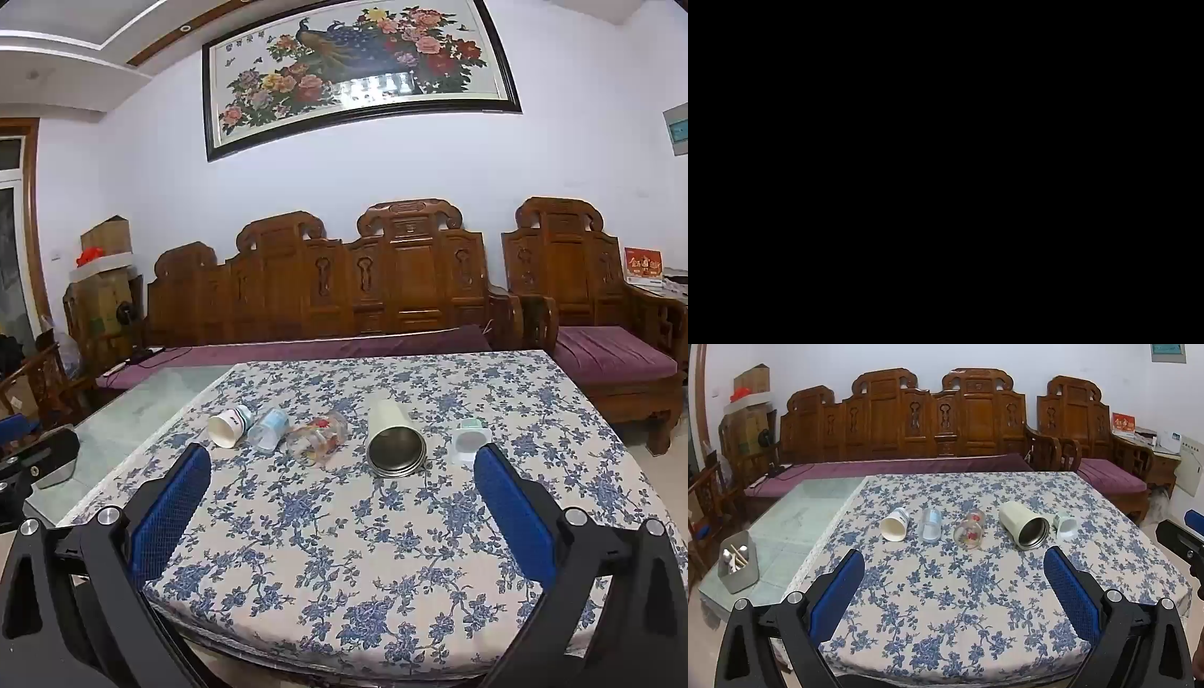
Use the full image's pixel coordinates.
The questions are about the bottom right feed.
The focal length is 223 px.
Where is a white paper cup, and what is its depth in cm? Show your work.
Position in the image: (894, 523)
Edges: (887, 515), (905, 537)
Apparent size = √((905 − 887)² + (537 − 515)²) = 28 px
Actual size ≈ 7.0 cm
Depth = focal length × actual size ÷ apparent size = 223 × 7.0 ÷ 28 = 55.8 cm
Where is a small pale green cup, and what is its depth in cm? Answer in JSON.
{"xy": [1066, 525], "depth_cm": 54.5}
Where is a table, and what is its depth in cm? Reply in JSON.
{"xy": [917, 620], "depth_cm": 34.2}
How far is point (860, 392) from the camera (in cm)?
151.1
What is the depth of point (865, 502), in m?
0.740
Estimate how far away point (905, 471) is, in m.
1.349
